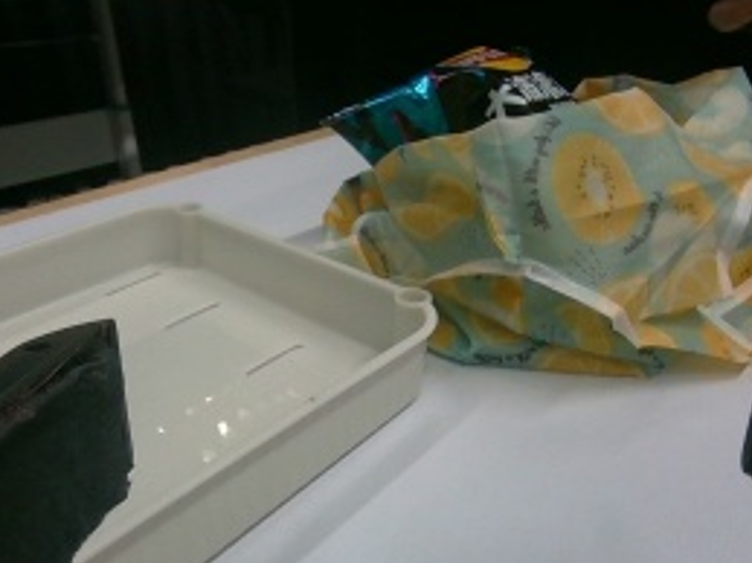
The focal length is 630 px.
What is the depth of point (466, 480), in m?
0.238
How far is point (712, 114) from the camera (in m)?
0.330
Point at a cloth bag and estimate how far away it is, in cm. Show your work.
Position in the image: (619, 224)
Opposite edges: (565, 101), (583, 373)
Span in pixels = √((583 - 565)² + (373 - 101)²) = 273 px
Actual span ≈ 12.2 cm
Depth = focal length · actual span / span in pixels = 630 · 12.2 / 273 = 28.2 cm
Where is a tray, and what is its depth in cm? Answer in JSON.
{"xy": [387, 311], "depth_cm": 28.8}
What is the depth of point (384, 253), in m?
0.309
